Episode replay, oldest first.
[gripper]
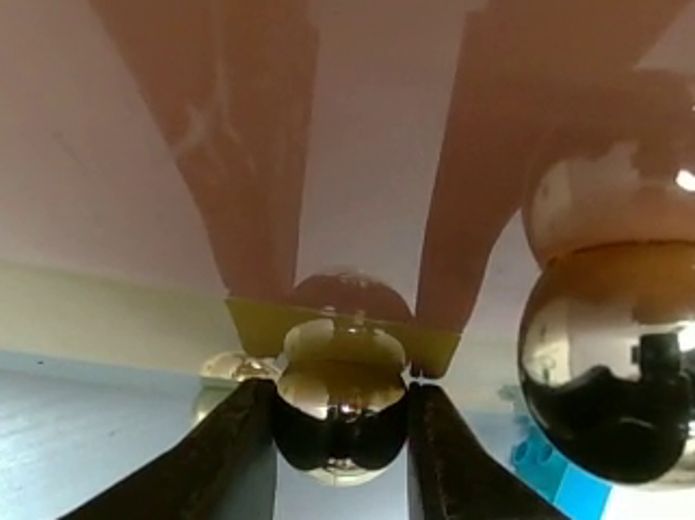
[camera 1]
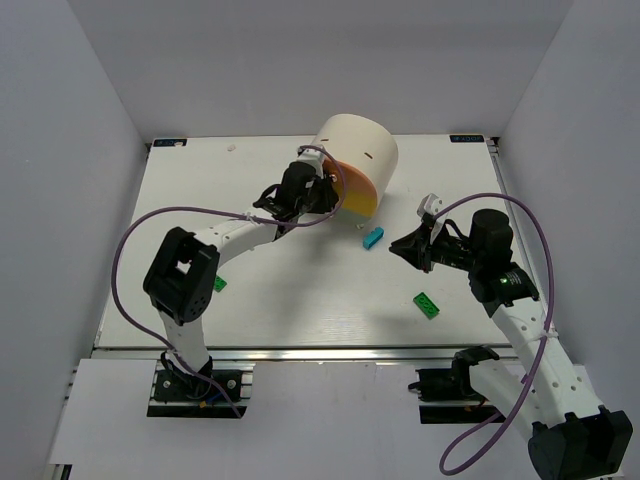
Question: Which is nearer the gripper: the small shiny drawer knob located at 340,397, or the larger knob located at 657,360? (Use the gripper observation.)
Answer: the small shiny drawer knob

